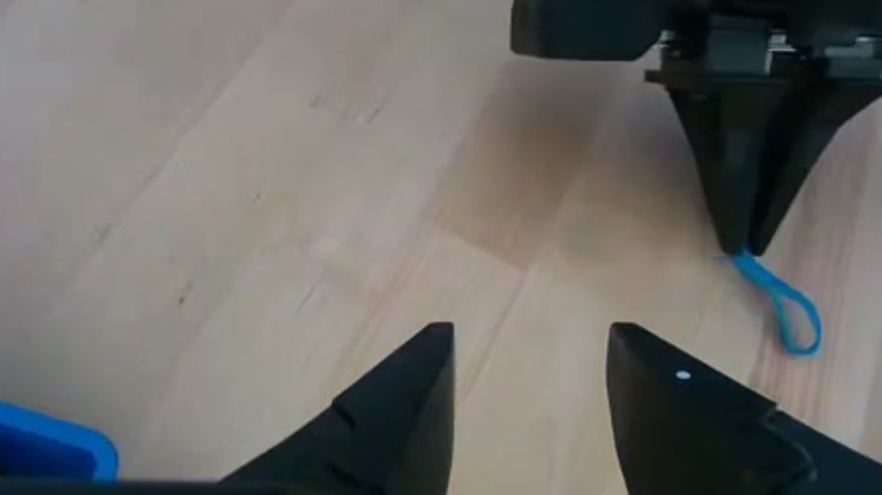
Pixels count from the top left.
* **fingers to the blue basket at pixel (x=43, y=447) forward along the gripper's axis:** 37 millimetres
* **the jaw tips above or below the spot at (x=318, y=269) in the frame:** below
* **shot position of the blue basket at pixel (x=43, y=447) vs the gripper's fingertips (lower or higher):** lower
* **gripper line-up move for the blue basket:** left: 115 millimetres; down: 48 millimetres
